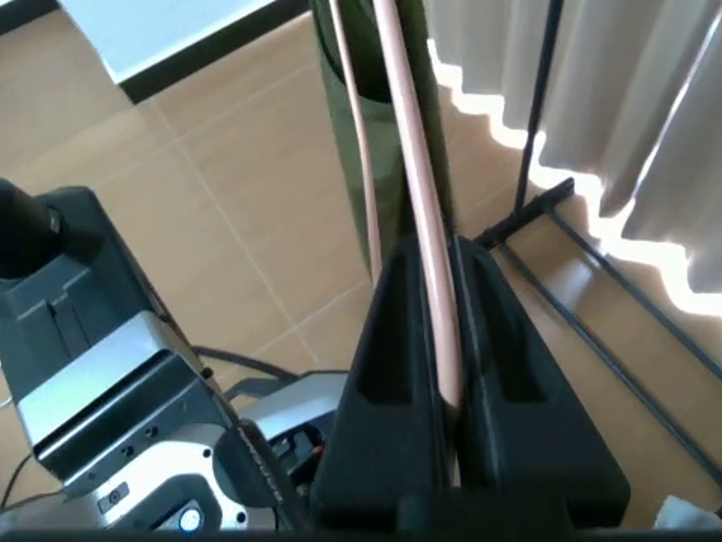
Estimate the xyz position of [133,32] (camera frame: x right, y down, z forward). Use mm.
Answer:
(-735, -776, 1652)

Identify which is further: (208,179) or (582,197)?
(208,179)

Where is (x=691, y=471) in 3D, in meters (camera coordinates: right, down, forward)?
(0.613, 0.373, 0.852)

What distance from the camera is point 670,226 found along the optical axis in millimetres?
957

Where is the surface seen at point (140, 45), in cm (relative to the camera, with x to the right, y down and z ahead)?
(-72.6, -74.8, 168.7)

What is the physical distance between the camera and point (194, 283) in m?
1.326

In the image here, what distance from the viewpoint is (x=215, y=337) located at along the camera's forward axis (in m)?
1.234

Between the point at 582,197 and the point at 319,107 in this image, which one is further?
the point at 319,107

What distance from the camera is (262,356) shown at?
3.878 feet

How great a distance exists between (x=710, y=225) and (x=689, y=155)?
163 millimetres

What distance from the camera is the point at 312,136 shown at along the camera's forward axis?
1.475 metres

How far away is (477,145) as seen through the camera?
4.281 feet

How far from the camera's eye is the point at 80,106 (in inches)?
70.60

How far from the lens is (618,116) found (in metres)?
0.895

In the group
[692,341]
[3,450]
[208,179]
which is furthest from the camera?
[208,179]

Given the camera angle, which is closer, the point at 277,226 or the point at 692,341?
the point at 692,341

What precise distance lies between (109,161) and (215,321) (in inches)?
29.26

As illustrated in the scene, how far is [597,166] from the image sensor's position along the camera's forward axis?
102.5 centimetres

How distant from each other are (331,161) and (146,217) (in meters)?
0.563

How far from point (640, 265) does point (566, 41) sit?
0.504m

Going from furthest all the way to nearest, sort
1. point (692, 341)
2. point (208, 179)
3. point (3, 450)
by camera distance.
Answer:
point (208, 179)
point (3, 450)
point (692, 341)

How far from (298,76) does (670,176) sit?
115.8cm

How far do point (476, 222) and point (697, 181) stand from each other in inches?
19.25
